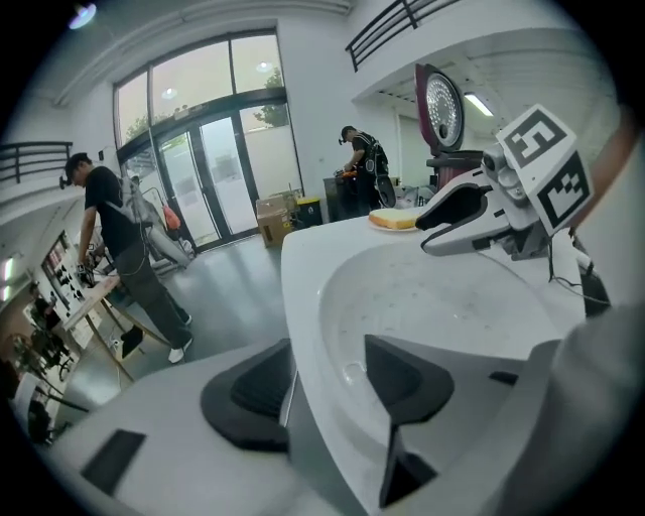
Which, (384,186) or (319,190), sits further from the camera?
(319,190)

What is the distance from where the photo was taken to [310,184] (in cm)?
280.9

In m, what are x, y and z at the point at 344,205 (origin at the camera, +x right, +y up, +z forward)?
(0.284, 0.875, 2.278)

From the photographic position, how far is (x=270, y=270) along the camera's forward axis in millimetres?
1781

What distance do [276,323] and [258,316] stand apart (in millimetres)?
191

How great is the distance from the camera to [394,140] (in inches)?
109.40

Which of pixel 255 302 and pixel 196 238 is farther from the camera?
pixel 196 238

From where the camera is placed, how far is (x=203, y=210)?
2.40m

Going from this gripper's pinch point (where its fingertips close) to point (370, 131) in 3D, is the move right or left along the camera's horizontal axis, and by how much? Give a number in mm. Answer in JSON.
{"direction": "right", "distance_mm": 919}

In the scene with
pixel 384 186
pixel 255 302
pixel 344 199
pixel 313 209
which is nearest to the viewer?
pixel 255 302

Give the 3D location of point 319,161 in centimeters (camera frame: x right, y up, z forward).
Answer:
(-11.5, 190.7, 260.6)

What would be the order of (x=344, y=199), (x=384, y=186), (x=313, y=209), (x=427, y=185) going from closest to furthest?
(x=384, y=186) < (x=344, y=199) < (x=313, y=209) < (x=427, y=185)

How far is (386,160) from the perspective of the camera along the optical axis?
1717mm

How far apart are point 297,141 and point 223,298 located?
9.315ft

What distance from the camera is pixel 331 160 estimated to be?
8.648 feet

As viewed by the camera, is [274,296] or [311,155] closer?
[274,296]

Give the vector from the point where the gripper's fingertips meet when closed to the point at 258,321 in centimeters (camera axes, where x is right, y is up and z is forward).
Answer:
(-56.3, -45.0, 103.2)

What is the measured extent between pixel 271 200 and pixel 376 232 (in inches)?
101.01

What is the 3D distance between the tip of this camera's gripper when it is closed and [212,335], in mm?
1455

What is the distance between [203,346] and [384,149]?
4.36 m

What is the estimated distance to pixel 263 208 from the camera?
2403mm

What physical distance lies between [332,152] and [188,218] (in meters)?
3.10

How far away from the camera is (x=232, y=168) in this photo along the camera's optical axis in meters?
2.30

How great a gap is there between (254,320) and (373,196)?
2006mm

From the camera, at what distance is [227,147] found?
209.0 centimetres

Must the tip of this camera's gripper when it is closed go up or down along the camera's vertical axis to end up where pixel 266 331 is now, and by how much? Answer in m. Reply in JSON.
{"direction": "down", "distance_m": 0.487}

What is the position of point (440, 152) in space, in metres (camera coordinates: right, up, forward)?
(0.335, 0.317, 0.323)
